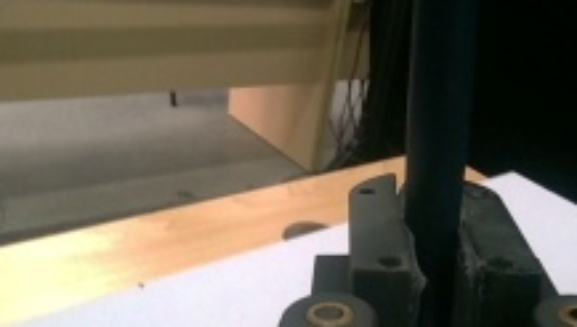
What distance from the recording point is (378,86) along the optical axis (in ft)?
5.071

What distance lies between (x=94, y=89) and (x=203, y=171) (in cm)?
51.4

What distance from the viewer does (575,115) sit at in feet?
3.352

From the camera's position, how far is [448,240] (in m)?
0.087

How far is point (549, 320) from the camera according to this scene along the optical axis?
0.222 ft

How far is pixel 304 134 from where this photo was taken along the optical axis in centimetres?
205.7

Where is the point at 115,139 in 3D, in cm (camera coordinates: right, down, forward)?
(-59.0, -7.7, 211.0)

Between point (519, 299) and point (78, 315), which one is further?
point (78, 315)

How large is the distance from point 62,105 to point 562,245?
216.6 cm

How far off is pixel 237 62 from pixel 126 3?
1.198 ft

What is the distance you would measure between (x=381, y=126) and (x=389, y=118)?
0.031 metres

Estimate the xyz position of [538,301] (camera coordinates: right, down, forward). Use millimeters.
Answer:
(34, 19, 74)

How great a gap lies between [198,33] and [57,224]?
0.636m

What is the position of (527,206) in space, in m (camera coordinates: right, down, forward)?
(0.221, 0.039, 0.510)

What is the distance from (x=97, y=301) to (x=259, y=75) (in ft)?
5.023

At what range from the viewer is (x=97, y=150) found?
2.025 m

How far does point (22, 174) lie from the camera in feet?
5.988

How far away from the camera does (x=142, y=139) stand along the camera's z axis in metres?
2.136

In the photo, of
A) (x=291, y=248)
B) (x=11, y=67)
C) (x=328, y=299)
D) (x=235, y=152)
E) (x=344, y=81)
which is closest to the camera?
(x=328, y=299)

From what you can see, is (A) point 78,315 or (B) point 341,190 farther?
(B) point 341,190

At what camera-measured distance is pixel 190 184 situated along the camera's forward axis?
1.876 metres

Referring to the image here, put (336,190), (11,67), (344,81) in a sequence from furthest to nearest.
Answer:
1. (344,81)
2. (11,67)
3. (336,190)
